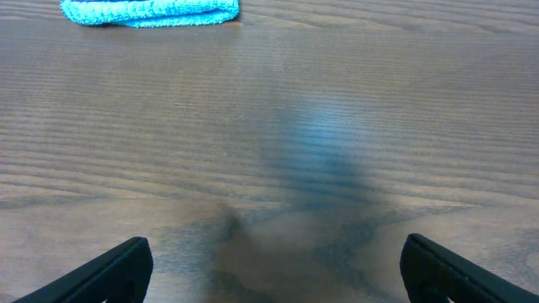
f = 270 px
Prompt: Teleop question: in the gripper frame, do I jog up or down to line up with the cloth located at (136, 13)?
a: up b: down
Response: a

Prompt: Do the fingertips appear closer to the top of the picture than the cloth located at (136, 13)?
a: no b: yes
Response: a

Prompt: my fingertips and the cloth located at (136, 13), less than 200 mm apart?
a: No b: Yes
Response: a

